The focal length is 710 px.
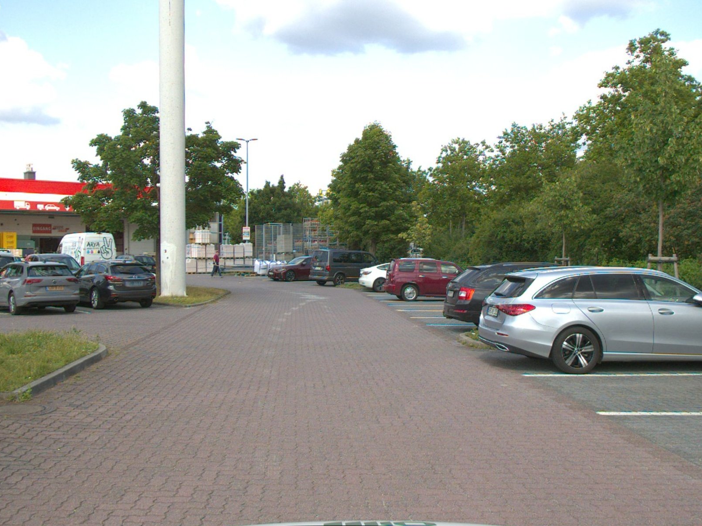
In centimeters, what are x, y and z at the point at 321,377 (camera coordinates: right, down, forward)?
(-39, 146, 946)

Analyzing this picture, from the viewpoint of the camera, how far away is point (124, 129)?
93.6ft

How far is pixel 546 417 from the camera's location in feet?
23.3

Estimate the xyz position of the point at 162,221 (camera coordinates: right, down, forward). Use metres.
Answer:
(-6.86, -1.44, 25.78)

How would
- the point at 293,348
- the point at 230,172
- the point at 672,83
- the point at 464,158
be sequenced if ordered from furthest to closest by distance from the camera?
the point at 464,158
the point at 230,172
the point at 672,83
the point at 293,348

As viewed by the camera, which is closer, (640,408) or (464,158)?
(640,408)

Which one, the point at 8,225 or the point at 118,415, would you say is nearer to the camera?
the point at 118,415

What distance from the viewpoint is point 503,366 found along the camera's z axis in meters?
10.7

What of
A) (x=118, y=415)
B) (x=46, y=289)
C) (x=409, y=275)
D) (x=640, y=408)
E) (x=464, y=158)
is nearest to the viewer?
(x=118, y=415)

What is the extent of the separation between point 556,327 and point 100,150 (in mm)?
21555

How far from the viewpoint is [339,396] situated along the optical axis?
26.7 ft

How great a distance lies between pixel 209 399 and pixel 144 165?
832 inches

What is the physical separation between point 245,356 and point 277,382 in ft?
7.97

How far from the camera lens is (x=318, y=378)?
9159mm

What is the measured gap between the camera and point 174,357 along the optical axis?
11124 mm

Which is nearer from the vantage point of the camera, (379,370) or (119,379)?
(119,379)

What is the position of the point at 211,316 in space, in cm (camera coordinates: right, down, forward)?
(-371, 135, 1881)

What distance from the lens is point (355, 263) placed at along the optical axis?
39973 mm

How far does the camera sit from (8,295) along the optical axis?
65.9ft

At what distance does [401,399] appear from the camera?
7.89 m

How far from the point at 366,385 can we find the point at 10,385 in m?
4.08

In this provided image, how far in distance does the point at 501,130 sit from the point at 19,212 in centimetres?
4716

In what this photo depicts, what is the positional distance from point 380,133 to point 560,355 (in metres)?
39.0
